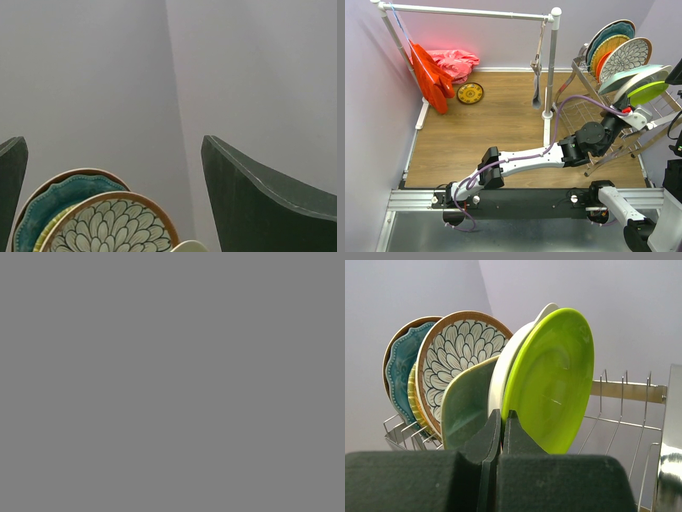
Q: How far is it from the fingertips to the floral plate seen at column 107, row 247 in centimeters? Roughly is fine. Format: JSON
A: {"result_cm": 33}
